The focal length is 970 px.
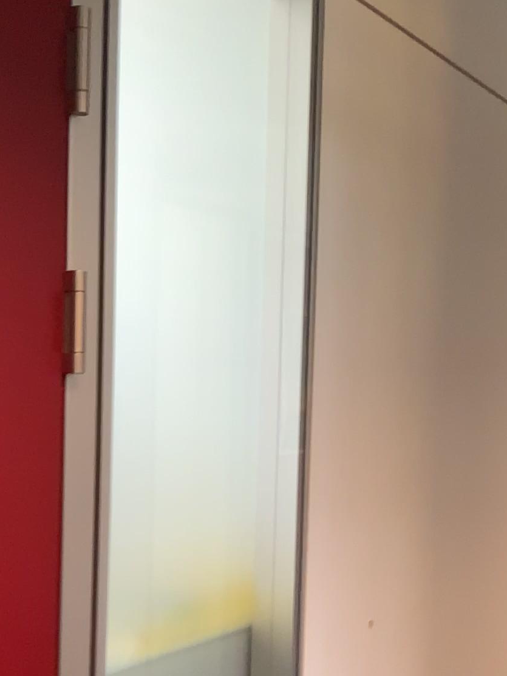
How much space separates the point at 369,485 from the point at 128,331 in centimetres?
62

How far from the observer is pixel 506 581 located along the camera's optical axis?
2.33 metres

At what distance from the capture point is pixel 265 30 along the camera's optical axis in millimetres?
1686

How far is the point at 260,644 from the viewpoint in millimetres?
1600

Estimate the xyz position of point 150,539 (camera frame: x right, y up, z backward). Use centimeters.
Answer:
(-15, -30, -144)

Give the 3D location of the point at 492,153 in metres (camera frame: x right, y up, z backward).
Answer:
(0.54, 0.42, -2.22)

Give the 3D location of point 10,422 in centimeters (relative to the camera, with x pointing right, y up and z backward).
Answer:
(-27, -9, -111)

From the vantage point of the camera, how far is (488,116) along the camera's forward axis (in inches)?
86.4

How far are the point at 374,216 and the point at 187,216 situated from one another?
412 millimetres

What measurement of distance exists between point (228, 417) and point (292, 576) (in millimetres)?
284

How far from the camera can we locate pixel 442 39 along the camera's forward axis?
200 cm

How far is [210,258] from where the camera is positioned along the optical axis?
1.56 meters

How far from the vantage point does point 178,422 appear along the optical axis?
1492 mm

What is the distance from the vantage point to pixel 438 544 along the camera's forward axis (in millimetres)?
1998

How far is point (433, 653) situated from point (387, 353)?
2.21ft

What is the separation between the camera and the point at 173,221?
1.47m
